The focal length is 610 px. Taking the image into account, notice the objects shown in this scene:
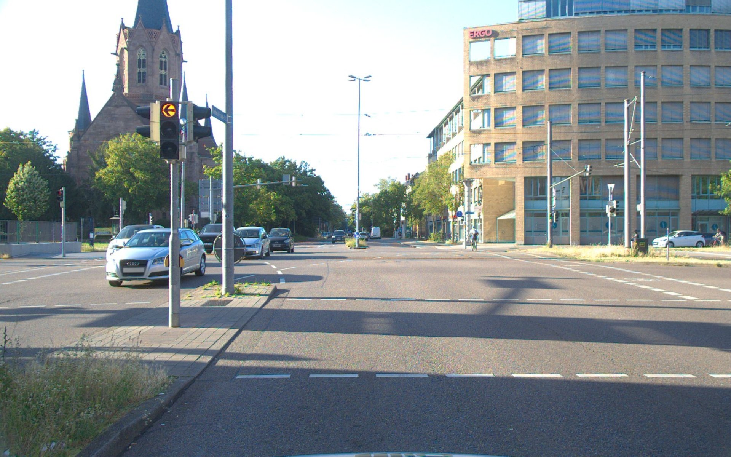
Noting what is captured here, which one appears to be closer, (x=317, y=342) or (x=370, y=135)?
(x=317, y=342)

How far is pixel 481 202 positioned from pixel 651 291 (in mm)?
63074

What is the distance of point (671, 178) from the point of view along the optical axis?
6267 cm

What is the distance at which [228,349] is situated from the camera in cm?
757

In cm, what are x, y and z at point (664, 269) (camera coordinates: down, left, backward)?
(142, -981, -2055)

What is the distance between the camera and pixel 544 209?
6426 cm

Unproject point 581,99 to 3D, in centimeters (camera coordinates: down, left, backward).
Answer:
(-1219, -2153, -6284)

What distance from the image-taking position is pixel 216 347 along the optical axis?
759 cm

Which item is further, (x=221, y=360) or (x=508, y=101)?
(x=508, y=101)

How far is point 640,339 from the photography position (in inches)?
326

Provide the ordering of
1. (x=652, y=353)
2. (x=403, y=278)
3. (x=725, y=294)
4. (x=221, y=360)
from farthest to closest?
(x=403, y=278)
(x=725, y=294)
(x=652, y=353)
(x=221, y=360)

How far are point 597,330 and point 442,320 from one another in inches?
91.7

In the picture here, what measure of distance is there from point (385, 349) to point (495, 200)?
2757 inches

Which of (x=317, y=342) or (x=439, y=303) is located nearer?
(x=317, y=342)

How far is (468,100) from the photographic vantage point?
66.2 m

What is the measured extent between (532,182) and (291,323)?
191 ft

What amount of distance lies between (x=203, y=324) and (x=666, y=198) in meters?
62.6

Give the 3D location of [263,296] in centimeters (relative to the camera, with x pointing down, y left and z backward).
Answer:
(141, 223, -1266)

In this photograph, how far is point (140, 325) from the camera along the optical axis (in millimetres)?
9382

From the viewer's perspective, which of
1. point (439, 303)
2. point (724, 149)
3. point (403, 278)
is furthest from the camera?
point (724, 149)

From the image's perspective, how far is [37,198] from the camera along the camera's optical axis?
54138 mm

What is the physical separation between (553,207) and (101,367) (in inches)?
2446

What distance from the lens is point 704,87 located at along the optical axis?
62.3m
